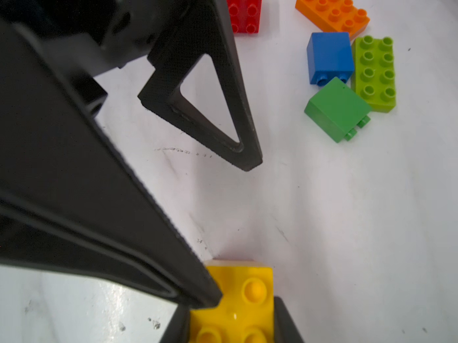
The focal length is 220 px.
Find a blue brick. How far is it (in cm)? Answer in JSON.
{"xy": [330, 56], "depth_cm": 18.3}
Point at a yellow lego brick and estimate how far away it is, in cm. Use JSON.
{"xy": [231, 335], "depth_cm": 7.7}
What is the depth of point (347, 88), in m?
0.176
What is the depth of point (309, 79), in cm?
19.6
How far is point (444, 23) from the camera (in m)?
0.209
